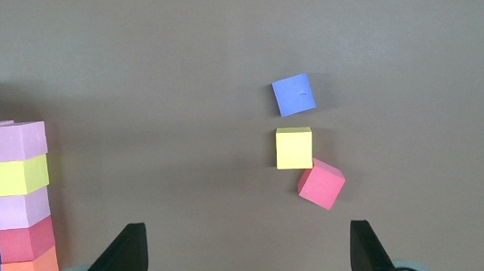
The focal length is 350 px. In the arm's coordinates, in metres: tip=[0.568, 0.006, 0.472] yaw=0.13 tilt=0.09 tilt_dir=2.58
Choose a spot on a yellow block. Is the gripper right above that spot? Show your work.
Yellow block: pixel (292, 140)
Going straight down, the gripper lands at: (281, 119)
Gap right in the image: about 0.021 m
Gap up in the image: about -0.030 m
Image right, in the arm's axes = (cos(yaw), sin(yaw)) = (cos(0.13), sin(0.13)) = (0.992, 0.130)
Image up, in the arm's axes = (-sin(yaw), cos(yaw)) = (-0.130, 0.992)
Move = gap right * image right + gap up * image up = 0.021 * (0.992, 0.130) + (-0.030) * (-0.130, 0.992) = (0.025, -0.027) m
Target = tip + move = (0.568, 0.006) + (0.025, -0.027) = (0.593, -0.021) m
Length of the move = sqrt(0.025^2 + (-0.027)^2) = 0.037 m
Lined up (within 0.02 m)? 0.037 >= 0.02, so no
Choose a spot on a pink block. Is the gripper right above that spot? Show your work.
Pink block: pixel (320, 185)
Going straight down, the gripper lands at: (281, 119)
Gap right in the image: about 0.067 m
Gap up in the image: about -0.110 m
Image right, in the arm's axes = (cos(yaw), sin(yaw)) = (cos(0.13), sin(0.13)) = (0.992, 0.130)
Image up, in the arm's axes = (-sin(yaw), cos(yaw)) = (-0.130, 0.992)
Move = gap right * image right + gap up * image up = 0.067 * (0.992, 0.130) + (-0.110) * (-0.130, 0.992) = (0.081, -0.100) m
Target = tip + move = (0.568, 0.006) + (0.081, -0.100) = (0.649, -0.094) m
Length of the move = sqrt(0.081^2 + (-0.100)^2) = 0.129 m
Lined up (within 0.02 m)? 0.129 >= 0.02, so no
